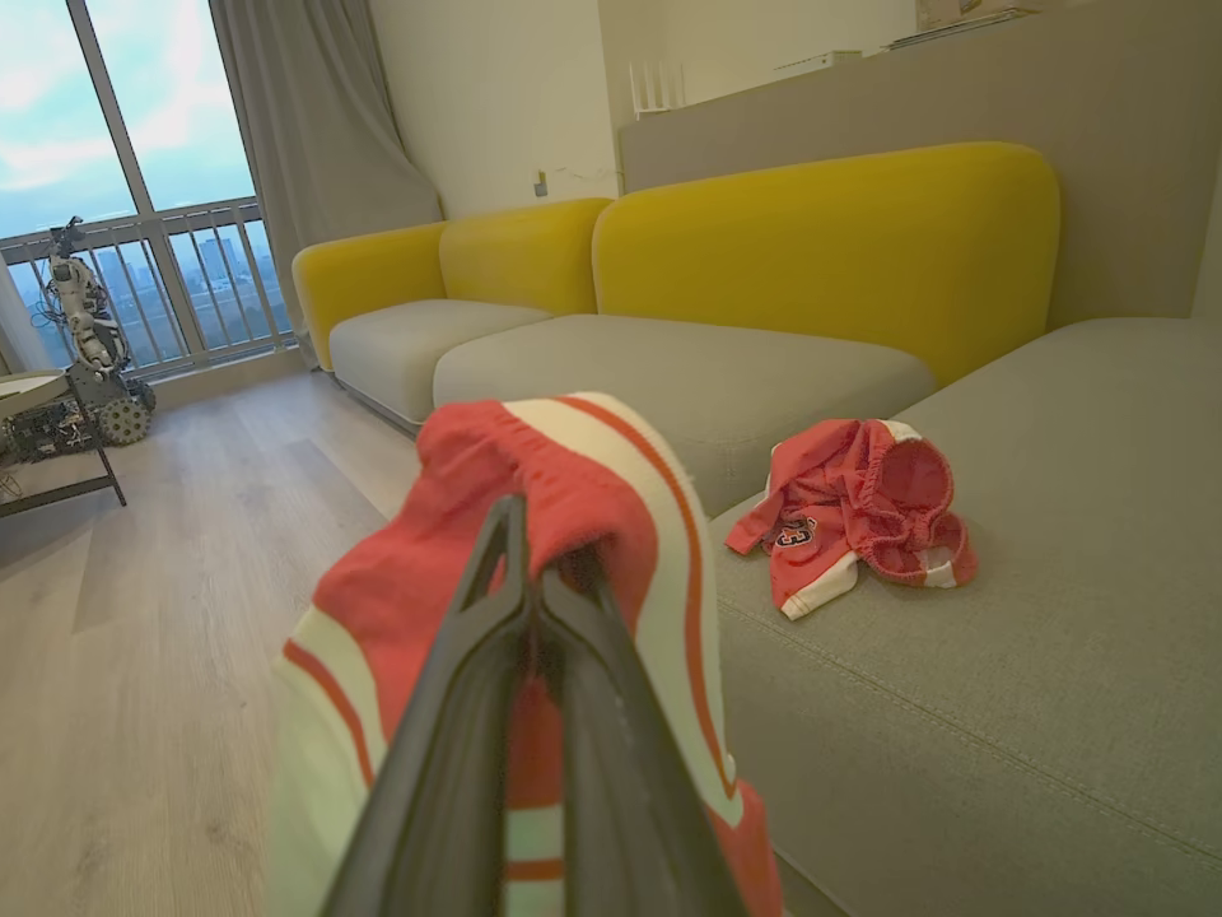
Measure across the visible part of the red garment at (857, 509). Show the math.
True size ≈ 19.6 cm
Endpoints: (728, 536), (953, 490)
Size in the image = √((953 - 728)² + (536 - 490)²) = 230 px
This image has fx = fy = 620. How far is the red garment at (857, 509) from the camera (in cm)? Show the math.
Depth = focal length × true size / size in the image = 620 × 19.6 / 230 = 52.8 cm
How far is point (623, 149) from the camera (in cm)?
211.7
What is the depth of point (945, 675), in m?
0.431
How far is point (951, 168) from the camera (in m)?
1.081
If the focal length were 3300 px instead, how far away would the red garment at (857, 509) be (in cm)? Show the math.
Depth = focal length × true size / size in the image = 3300 × 19.6 / 230 = 281.2 cm
